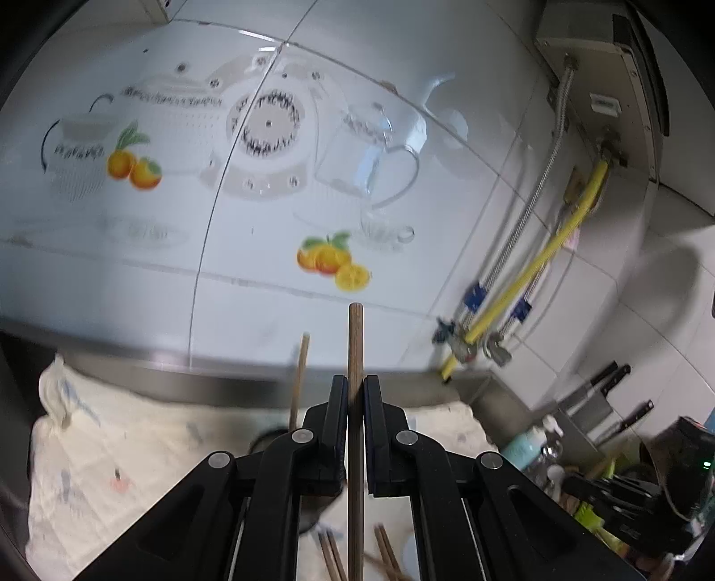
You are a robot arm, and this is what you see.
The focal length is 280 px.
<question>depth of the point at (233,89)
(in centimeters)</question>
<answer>around 16.7 cm</answer>
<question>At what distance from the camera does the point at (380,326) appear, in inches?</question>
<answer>around 15.8 in</answer>
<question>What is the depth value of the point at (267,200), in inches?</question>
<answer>around 9.6 in</answer>
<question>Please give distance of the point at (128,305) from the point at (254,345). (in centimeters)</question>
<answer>around 16.9 cm</answer>
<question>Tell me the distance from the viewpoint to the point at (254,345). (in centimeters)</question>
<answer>around 33.0 cm</answer>
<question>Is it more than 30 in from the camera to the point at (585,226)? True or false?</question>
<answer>false</answer>
